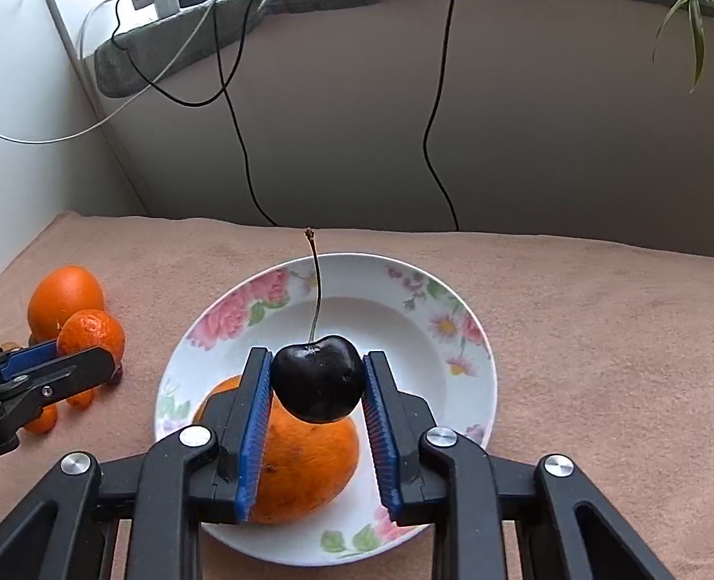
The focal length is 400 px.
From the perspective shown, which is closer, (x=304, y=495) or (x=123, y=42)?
(x=304, y=495)

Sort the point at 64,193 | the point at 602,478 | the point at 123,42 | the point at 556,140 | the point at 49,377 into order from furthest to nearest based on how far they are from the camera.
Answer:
the point at 64,193, the point at 123,42, the point at 556,140, the point at 602,478, the point at 49,377

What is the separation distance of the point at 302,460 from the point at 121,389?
0.582ft

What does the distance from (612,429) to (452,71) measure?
0.32 metres

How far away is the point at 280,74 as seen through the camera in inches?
14.30

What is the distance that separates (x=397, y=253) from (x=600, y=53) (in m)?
0.27

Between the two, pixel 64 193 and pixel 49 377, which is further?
pixel 64 193

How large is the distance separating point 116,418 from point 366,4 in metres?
0.40

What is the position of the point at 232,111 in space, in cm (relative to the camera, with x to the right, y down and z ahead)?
(-14.0, -20.5, 40.5)

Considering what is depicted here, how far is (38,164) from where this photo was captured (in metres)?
0.40

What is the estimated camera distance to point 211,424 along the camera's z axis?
8.5 centimetres

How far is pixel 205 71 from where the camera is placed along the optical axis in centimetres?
37.9

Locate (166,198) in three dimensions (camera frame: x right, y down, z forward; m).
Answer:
(-0.301, -0.144, 0.566)

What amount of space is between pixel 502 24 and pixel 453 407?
314mm

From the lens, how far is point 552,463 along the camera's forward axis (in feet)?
0.24

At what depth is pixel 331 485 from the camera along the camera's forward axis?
0.478 ft

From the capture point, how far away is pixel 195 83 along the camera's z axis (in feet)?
1.29

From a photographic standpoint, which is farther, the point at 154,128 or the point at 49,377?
the point at 154,128

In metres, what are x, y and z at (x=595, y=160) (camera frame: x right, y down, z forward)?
(0.252, -0.127, 0.341)

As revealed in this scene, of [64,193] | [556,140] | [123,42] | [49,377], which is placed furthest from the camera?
[64,193]

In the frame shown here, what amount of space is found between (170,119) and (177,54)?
0.402ft

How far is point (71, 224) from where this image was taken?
41.9 cm

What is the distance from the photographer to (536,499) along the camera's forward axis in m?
0.07
